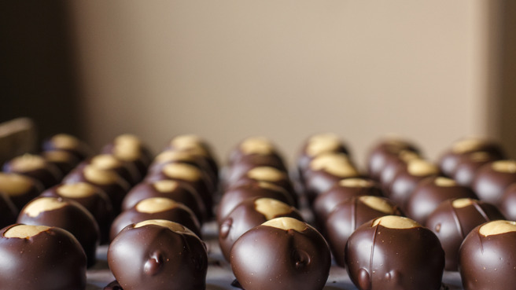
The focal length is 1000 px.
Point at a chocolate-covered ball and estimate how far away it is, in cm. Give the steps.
Position in the image: (281, 261)
Edge pixels: (230, 257), (329, 266)
Size in pixels = √((329 - 230)² + (266 - 257)²) = 99 px
Actual size ≈ 3.0 cm
Depth = focal length × actual size / size in pixels = 1000 × 3.0 / 99 = 30.3 cm
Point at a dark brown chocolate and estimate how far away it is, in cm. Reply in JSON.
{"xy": [510, 263], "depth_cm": 30.3}
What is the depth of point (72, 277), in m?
0.31
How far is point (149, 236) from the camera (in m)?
0.31
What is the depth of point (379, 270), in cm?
30.6
